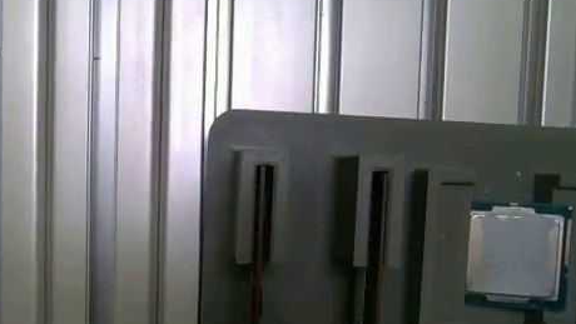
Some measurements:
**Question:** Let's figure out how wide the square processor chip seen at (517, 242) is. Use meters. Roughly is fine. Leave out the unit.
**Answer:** 0.03

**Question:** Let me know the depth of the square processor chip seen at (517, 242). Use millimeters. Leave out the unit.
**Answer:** 169

